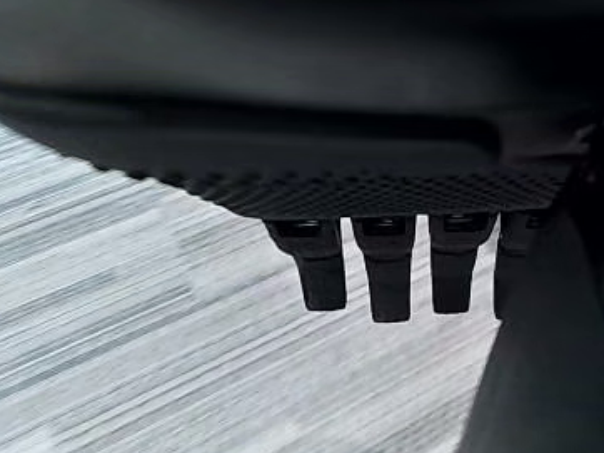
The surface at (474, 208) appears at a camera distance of 8.8 cm.
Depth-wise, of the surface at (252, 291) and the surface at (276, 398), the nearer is the surface at (276, 398).
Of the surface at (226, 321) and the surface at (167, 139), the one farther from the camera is the surface at (226, 321).
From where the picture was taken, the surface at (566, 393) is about 5.6 cm away.
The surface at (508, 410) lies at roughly 6.5 cm from the camera.
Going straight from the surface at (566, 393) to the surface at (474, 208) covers 4.0 cm.
